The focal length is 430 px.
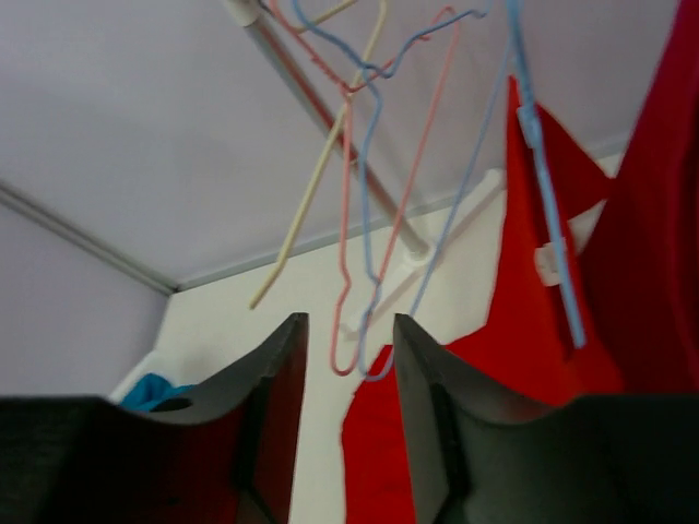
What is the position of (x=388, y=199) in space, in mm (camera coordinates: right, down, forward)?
(46, -90, 572)

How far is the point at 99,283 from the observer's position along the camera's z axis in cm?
93.1

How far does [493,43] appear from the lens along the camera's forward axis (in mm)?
534

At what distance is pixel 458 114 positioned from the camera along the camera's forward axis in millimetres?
623

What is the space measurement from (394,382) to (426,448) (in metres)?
0.531

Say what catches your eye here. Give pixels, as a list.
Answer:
- blue hanger [530, 122]

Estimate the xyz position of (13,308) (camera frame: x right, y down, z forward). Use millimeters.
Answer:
(-624, 76, 775)

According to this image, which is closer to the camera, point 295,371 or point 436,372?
point 436,372

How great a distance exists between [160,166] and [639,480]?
0.807 metres

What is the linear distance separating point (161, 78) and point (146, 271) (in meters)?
0.552

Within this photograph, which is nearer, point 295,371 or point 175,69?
point 295,371

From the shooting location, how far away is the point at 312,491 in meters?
0.592

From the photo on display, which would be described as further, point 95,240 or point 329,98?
point 95,240

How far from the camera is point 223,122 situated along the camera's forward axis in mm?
647

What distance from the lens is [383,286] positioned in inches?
27.52

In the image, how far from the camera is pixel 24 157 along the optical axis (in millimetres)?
726

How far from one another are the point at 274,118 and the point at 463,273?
36.8 cm

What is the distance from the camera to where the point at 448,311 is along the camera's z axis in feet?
2.074
